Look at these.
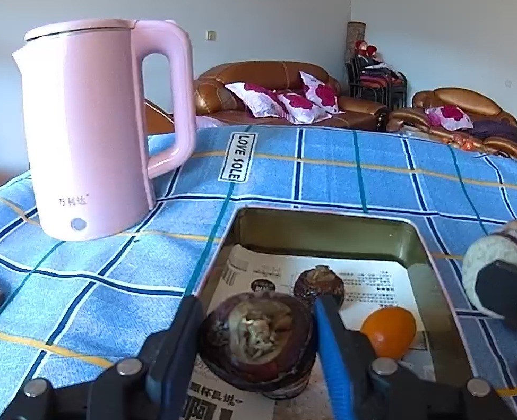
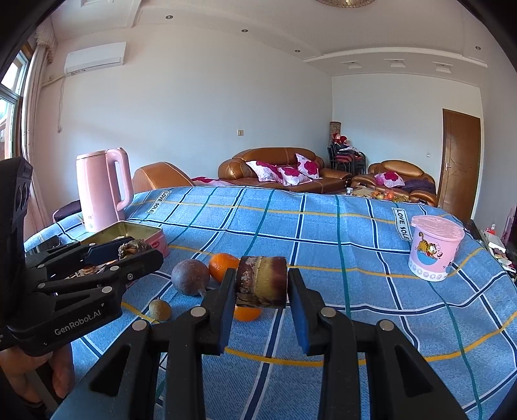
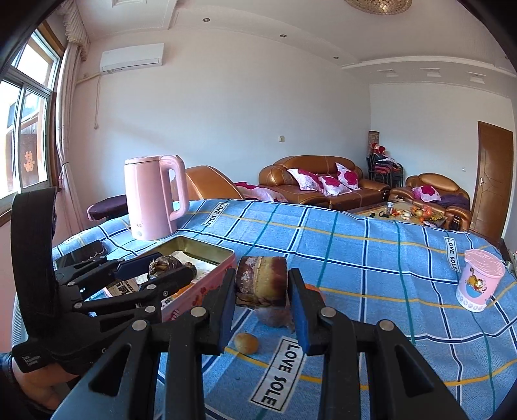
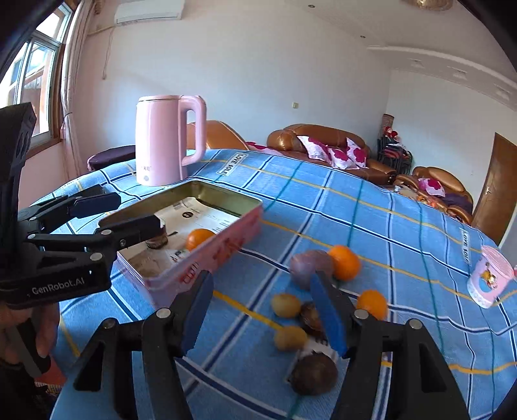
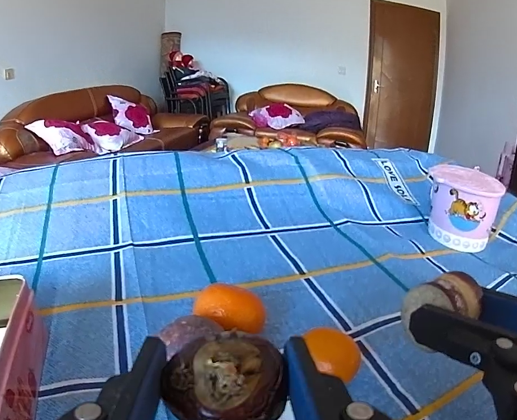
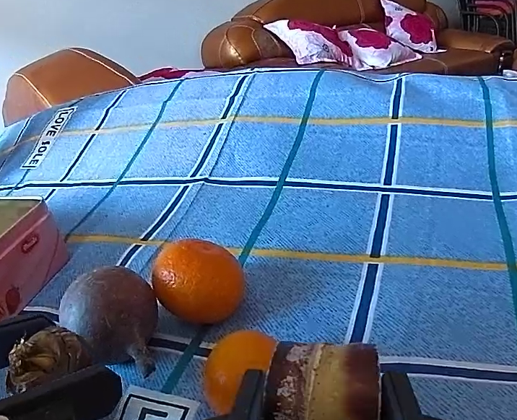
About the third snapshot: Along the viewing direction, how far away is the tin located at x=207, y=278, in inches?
around 10.2 in
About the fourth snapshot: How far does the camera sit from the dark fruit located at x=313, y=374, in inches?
around 4.3 in
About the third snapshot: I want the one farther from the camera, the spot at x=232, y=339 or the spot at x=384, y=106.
the spot at x=384, y=106
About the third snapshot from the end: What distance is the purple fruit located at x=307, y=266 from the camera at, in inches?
around 7.6 in
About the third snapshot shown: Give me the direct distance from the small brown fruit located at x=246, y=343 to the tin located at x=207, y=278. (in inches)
around 4.3 in
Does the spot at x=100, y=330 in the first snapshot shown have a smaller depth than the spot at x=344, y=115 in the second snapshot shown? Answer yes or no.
yes
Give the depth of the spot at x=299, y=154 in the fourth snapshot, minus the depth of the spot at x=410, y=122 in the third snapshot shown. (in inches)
-23.2 in
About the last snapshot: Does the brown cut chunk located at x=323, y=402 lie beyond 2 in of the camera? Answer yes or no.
yes
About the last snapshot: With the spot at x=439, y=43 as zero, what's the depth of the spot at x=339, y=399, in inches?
around -110.5 in
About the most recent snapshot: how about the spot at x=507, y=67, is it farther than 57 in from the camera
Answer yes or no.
yes
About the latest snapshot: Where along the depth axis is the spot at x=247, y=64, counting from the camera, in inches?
around 92.0 in
